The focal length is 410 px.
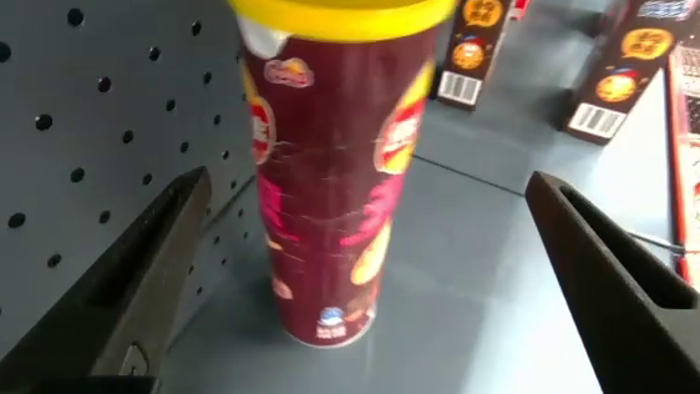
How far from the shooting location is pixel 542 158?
0.362 metres

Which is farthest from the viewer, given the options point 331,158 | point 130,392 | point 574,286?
point 331,158

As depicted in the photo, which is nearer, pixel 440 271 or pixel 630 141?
pixel 440 271

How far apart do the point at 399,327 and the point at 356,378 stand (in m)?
0.040

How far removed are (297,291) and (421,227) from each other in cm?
12.6

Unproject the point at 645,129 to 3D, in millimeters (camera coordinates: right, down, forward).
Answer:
(288, -66, 407)

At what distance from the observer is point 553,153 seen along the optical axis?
14.47 inches

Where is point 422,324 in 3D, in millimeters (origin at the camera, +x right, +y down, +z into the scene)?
(44, 78, 248)

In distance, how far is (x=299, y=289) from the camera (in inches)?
7.88

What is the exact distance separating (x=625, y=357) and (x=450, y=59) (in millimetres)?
362

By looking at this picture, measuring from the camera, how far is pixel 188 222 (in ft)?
0.349

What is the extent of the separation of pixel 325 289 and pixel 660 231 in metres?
0.279

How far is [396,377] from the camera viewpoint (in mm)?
225

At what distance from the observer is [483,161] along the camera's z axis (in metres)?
0.352

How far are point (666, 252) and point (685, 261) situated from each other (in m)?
0.012

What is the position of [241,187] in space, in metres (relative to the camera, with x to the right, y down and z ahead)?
(-0.067, -0.006, 0.251)

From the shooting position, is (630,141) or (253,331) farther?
(630,141)

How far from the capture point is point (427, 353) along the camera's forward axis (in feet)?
0.774

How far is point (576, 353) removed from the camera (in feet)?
0.803

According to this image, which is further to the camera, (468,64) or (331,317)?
(468,64)

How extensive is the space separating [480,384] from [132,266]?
0.672ft

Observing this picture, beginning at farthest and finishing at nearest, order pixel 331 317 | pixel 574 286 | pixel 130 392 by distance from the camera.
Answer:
pixel 331 317, pixel 574 286, pixel 130 392

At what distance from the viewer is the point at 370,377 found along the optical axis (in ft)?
0.734
